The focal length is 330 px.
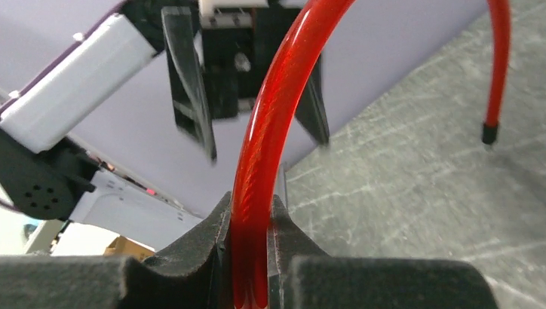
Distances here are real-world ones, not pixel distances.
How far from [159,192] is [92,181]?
0.439 m

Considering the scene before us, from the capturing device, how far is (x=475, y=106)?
46.0 cm

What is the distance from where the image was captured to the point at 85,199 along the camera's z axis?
0.390 m

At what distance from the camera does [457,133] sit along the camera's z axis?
45.8 cm

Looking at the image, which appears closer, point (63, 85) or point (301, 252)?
point (301, 252)

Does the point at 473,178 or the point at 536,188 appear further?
the point at 473,178

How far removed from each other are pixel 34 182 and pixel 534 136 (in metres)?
0.565

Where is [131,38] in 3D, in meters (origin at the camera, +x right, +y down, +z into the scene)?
(-0.143, -0.117, 0.327)

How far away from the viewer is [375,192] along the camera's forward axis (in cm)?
51.1

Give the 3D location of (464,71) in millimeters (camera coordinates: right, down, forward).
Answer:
(297, -128, 512)

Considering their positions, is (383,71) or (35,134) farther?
(383,71)

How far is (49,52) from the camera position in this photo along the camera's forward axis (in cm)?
63.7

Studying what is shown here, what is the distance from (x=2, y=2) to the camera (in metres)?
0.586

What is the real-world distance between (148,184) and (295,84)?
79.3 cm

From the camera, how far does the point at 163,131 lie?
2.353 ft

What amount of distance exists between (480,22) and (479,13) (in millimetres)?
31

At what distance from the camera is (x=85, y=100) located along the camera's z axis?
346 mm

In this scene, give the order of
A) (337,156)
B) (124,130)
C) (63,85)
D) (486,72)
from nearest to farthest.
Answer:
(63,85) < (486,72) < (337,156) < (124,130)

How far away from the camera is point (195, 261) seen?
2.82 inches

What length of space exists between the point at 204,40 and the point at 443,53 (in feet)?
1.517

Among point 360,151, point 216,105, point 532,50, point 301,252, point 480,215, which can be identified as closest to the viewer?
point 301,252

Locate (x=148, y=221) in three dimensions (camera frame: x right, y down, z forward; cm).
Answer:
(-16.9, 9.0, 43.6)

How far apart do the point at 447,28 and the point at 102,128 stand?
71.8 cm
